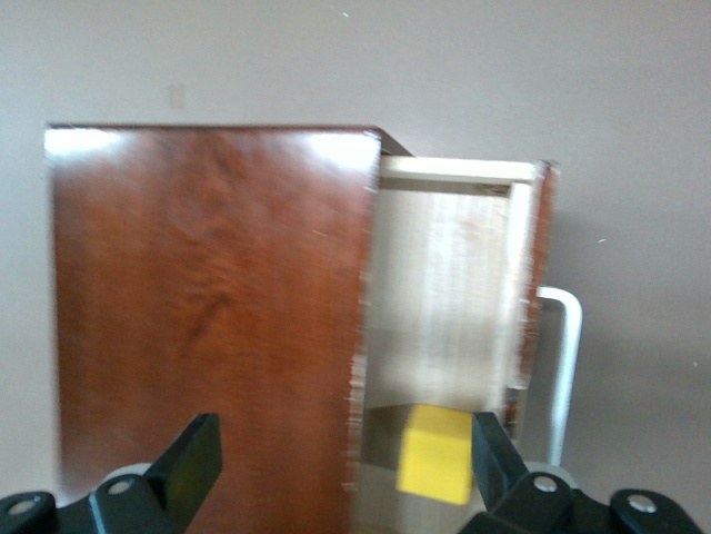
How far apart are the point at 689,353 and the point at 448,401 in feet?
0.828

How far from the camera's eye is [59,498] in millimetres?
363

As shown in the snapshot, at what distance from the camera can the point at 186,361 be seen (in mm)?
311

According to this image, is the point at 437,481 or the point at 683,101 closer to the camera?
the point at 437,481

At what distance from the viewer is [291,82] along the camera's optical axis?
0.487 meters

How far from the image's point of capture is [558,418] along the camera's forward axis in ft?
1.444

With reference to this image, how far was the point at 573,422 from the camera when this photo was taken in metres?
0.439

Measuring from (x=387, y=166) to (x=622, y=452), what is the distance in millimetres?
379

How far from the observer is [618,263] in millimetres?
411

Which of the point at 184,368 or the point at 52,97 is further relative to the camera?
the point at 52,97

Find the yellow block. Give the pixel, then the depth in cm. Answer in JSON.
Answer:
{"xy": [436, 452], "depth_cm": 30.3}

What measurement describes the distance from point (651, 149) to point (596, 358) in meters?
0.205

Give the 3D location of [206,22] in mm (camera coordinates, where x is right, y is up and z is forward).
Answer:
(-182, 296, 508)

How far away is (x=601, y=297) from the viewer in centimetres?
41.9

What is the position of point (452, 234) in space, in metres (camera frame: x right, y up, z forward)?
(0.071, 0.028, 0.326)

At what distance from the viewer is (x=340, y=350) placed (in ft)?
0.903

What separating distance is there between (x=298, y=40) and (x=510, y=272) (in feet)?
1.190

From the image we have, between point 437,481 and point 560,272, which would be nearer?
point 437,481
